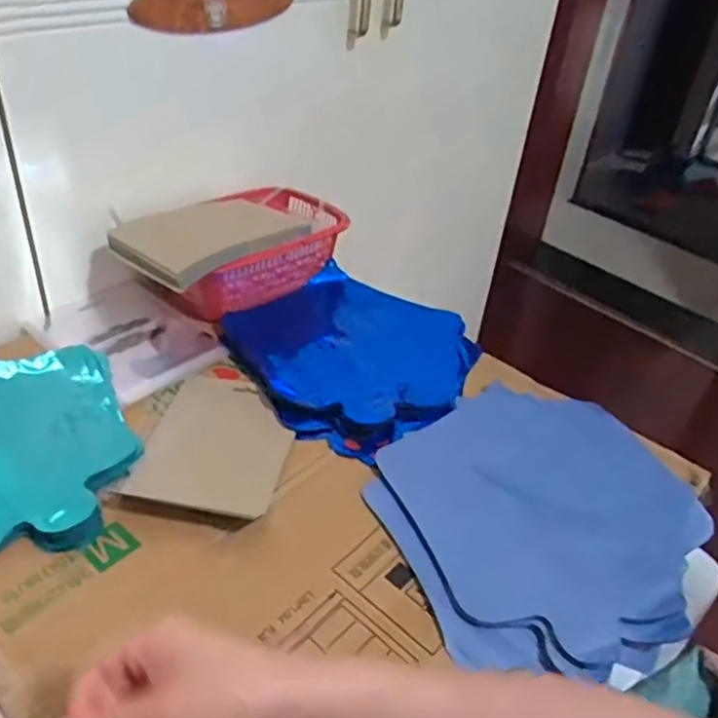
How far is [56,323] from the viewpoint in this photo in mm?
728

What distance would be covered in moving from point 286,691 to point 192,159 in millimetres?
1042

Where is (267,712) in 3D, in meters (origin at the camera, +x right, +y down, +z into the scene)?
(-0.045, 0.173, 0.333)

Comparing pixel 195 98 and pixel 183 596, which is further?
pixel 195 98

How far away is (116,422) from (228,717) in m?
0.30

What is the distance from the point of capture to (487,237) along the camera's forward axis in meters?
1.22

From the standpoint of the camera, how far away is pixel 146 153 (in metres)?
1.16

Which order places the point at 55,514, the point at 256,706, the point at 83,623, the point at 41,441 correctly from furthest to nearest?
the point at 41,441
the point at 55,514
the point at 83,623
the point at 256,706

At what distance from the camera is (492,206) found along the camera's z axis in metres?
1.15

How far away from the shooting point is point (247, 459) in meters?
0.56

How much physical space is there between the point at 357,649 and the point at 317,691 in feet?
0.38

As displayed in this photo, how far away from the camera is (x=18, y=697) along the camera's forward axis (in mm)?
398

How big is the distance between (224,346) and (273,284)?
0.323 ft

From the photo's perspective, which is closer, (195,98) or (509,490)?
(509,490)

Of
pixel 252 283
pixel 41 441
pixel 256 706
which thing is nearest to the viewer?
pixel 256 706

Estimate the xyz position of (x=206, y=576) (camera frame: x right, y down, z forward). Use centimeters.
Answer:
(-10.6, 15.0, 47.1)

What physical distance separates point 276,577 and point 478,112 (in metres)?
0.80

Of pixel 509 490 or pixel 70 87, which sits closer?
pixel 509 490

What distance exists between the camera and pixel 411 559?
1.646ft

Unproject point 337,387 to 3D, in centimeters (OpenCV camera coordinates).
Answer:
(-2.0, 2.6, 63.3)

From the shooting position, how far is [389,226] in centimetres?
128.9

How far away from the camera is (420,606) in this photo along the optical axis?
0.47 m
